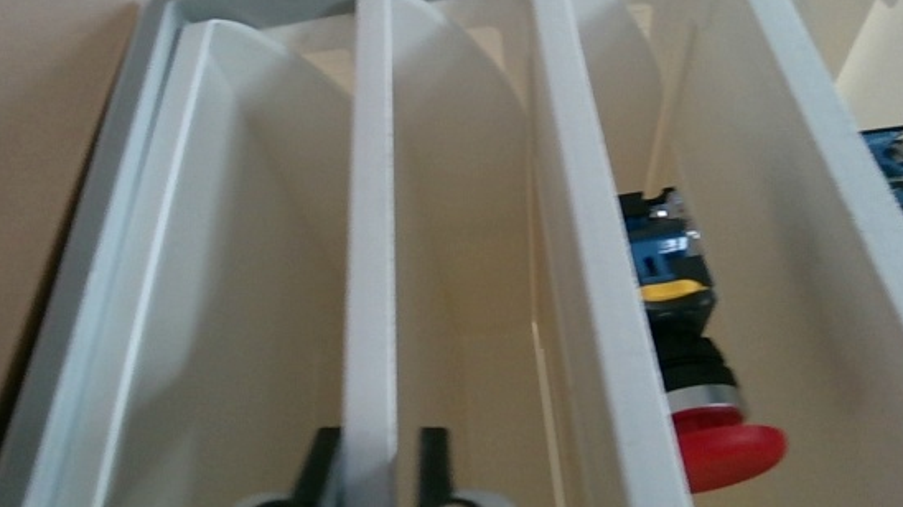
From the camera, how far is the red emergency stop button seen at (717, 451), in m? Around 0.149 meters
